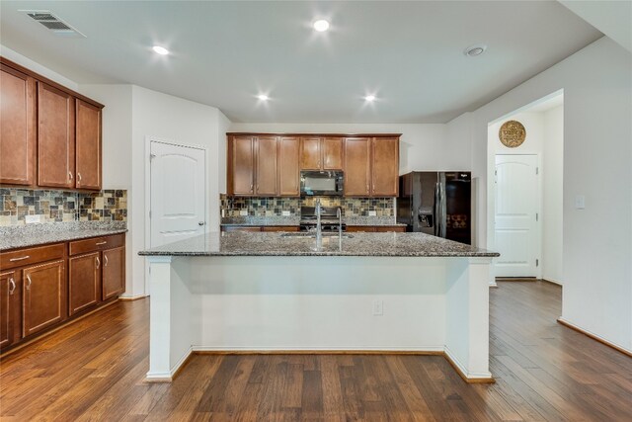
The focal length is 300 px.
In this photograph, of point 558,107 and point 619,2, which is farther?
point 558,107

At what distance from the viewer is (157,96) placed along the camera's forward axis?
156 inches

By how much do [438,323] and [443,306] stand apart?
14 centimetres

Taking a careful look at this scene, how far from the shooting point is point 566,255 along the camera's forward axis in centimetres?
295

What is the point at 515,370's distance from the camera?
215 centimetres

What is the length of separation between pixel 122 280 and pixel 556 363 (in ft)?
14.4

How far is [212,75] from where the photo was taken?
11.1ft

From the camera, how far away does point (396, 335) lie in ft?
7.81

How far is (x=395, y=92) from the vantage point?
3.82 m

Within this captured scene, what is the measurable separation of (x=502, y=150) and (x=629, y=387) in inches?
143

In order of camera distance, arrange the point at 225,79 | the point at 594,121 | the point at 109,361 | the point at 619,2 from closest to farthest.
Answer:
the point at 619,2
the point at 109,361
the point at 594,121
the point at 225,79

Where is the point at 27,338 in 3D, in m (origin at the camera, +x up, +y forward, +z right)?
(-1.06, 2.50, -2.39)

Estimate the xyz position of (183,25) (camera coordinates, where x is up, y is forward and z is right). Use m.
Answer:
(1.50, 2.44, -1.08)

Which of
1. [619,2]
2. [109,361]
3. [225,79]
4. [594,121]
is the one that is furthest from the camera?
[225,79]

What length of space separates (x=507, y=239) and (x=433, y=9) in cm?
389

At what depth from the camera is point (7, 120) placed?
2.60 m

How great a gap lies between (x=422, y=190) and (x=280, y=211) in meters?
2.33

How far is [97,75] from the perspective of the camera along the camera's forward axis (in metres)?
3.46

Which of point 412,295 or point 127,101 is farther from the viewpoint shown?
point 127,101

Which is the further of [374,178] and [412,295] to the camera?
[374,178]

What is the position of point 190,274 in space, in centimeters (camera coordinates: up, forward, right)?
(-48, 231, -96)

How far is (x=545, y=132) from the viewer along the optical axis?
4.68m

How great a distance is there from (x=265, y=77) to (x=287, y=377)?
300cm
